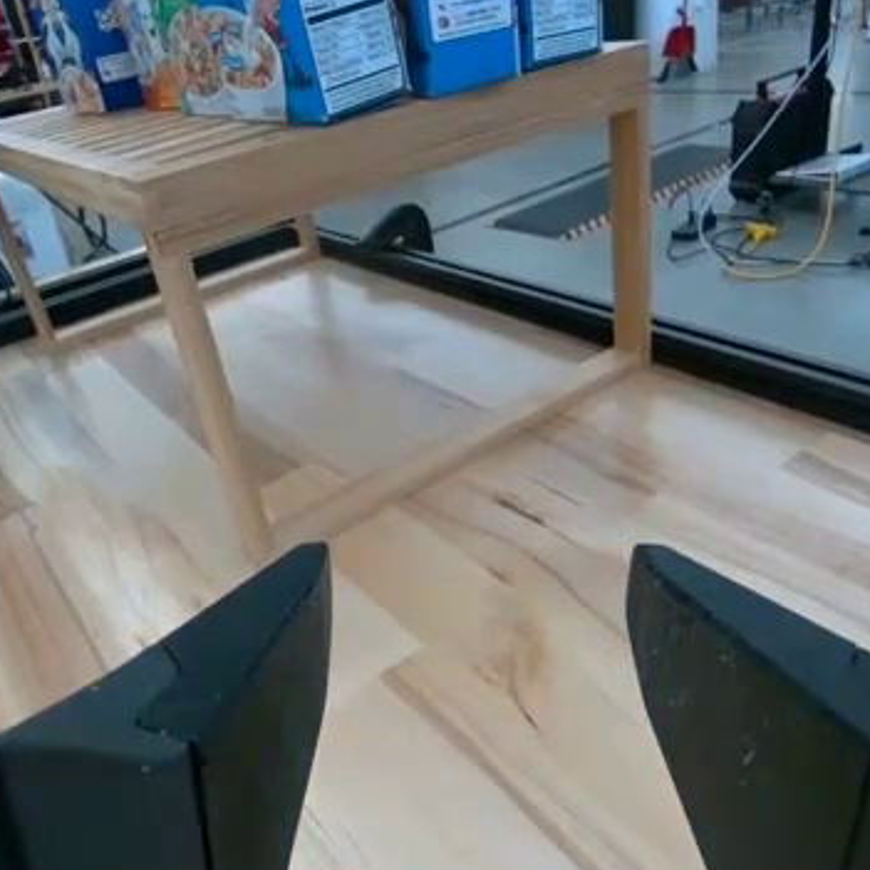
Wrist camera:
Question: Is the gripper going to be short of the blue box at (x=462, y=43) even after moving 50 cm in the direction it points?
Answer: no

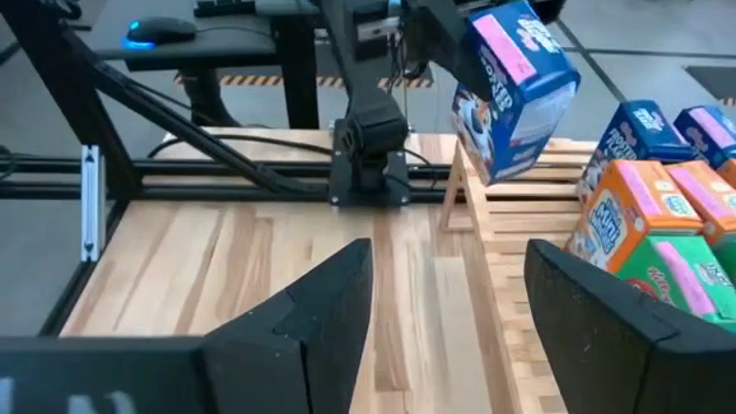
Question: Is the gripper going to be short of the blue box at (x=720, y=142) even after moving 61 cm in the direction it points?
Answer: no

